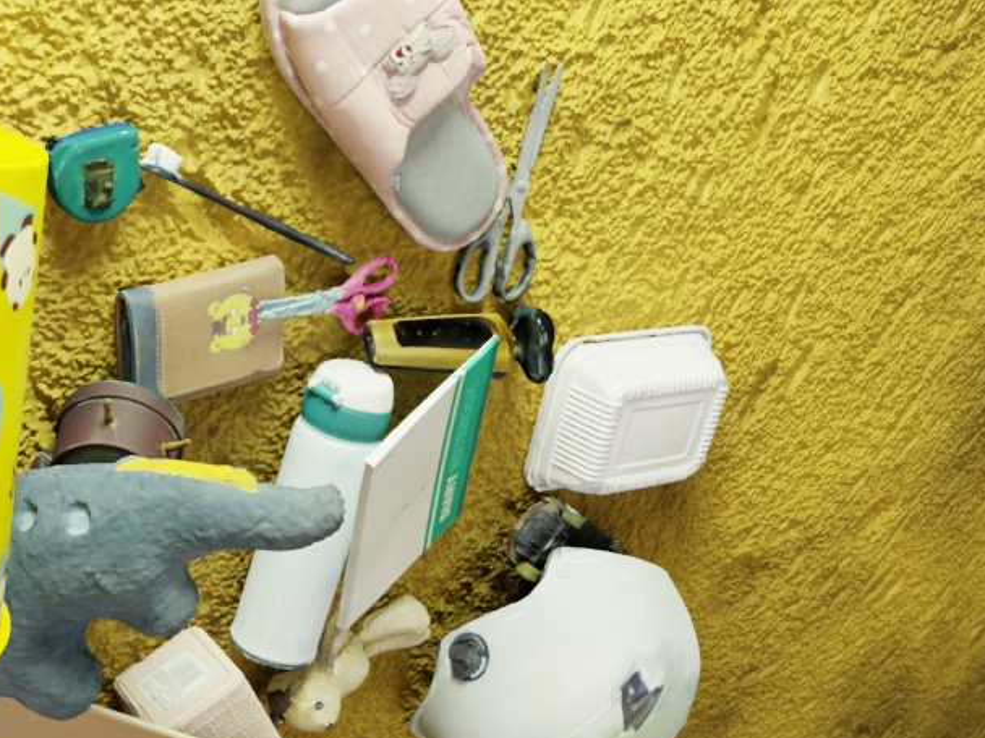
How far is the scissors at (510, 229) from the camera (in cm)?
104.1
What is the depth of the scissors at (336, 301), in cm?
98.1
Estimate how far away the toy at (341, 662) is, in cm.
116.5
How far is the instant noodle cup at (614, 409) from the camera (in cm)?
121.2
